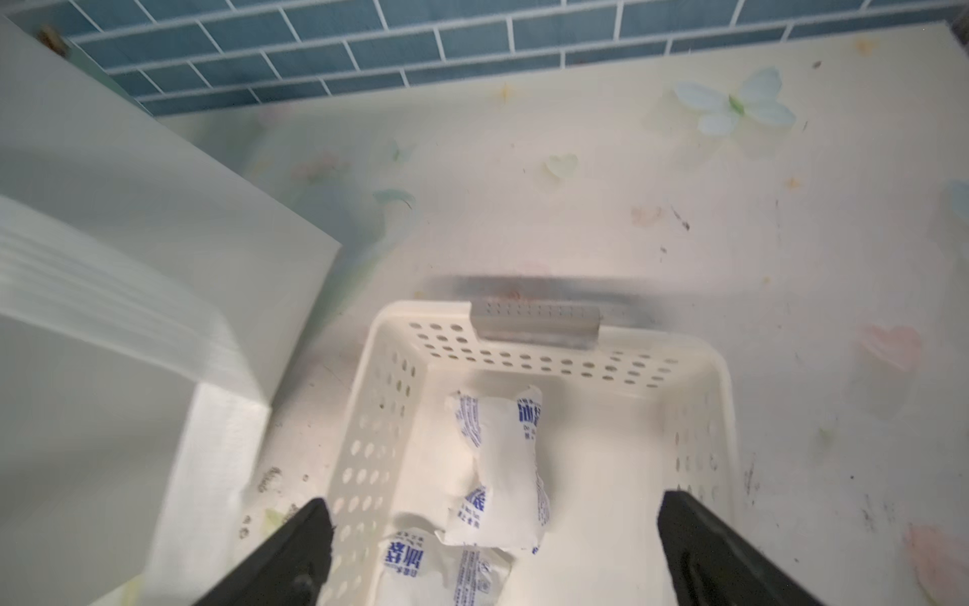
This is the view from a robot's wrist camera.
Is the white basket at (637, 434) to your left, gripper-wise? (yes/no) No.
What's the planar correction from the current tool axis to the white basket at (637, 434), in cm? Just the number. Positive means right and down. 11.0, 10.2
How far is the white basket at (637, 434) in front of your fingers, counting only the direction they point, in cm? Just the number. 13.0
